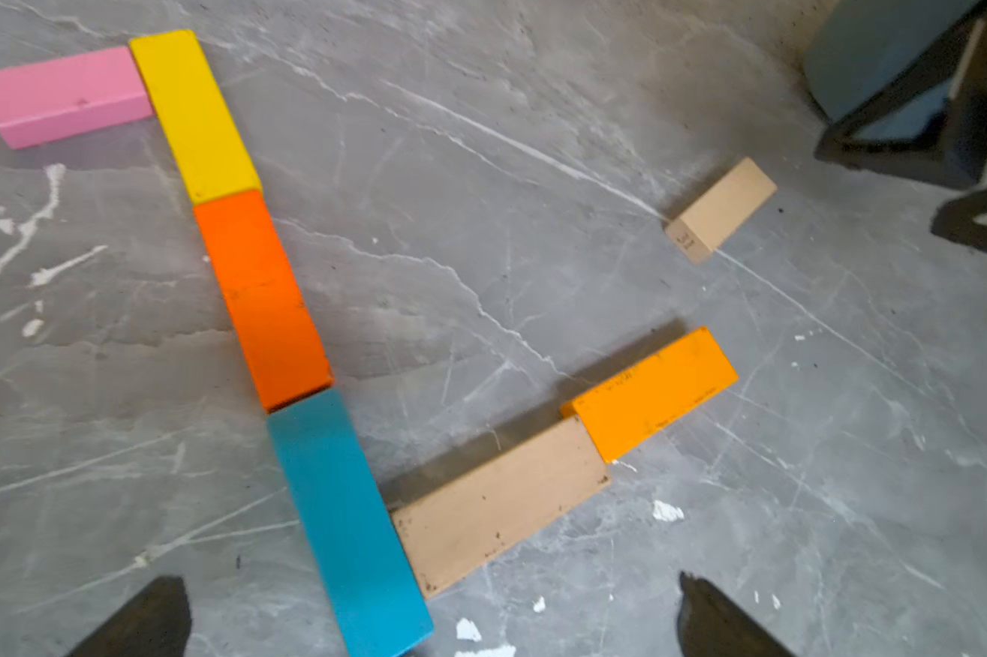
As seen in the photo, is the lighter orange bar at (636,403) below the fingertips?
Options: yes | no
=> no
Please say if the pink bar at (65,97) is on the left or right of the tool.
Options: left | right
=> left
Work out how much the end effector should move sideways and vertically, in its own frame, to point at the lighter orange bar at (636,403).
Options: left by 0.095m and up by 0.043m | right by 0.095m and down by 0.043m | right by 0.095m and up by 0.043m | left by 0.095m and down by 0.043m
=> right by 0.095m and down by 0.043m
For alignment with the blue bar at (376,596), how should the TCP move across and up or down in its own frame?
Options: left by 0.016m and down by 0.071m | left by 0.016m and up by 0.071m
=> left by 0.016m and down by 0.071m
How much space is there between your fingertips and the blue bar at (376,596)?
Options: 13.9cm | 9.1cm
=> 9.1cm
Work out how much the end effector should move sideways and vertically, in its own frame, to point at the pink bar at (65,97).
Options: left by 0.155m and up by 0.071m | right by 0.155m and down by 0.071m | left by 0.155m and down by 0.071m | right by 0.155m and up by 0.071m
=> left by 0.155m and up by 0.071m
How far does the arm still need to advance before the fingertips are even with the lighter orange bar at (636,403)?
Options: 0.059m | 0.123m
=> 0.123m
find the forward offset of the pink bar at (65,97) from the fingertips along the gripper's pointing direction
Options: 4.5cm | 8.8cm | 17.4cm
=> 17.4cm
